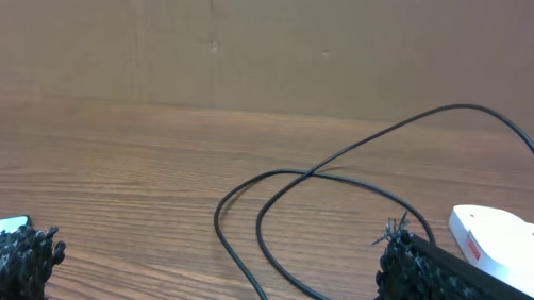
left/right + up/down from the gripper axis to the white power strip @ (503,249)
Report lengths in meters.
0.216 to the right and 0.128 down
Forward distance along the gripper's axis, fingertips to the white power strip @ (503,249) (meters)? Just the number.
0.127
